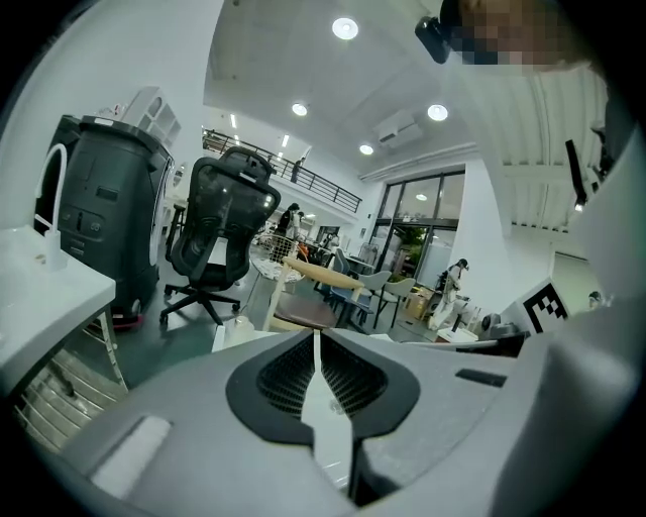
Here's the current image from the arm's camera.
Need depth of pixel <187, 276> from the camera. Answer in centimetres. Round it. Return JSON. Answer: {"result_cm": 67}
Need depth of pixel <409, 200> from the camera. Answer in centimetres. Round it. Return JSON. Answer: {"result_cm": 513}
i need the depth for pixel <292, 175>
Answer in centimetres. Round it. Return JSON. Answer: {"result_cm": 534}
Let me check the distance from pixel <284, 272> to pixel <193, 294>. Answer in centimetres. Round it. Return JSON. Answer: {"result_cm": 84}
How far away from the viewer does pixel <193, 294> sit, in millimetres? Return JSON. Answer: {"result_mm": 886}
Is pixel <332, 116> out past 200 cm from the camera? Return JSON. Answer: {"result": true}
